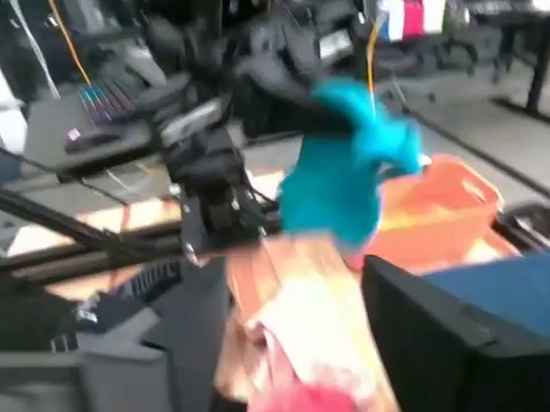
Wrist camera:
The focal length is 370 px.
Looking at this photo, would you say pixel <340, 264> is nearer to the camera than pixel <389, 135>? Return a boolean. false
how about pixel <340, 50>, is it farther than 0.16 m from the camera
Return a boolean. true
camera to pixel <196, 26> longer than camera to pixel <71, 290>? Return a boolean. false
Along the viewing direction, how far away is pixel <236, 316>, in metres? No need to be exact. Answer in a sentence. Pixel <236, 316> sits about 0.45 m away.
